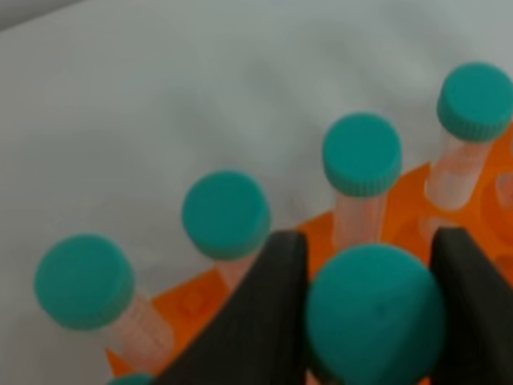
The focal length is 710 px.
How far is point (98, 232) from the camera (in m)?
0.286
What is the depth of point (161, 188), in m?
0.296
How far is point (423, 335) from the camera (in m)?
0.095
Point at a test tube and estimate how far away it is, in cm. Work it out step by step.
Location: (376, 312)
Opposite edges: (305, 313), (445, 313)
Apparent size = 445 - 305 = 140 px
True size ≈ 1.9 cm
Distance = focal length * true size / apparent size = 710 * 1.9 / 140 = 9.6 cm
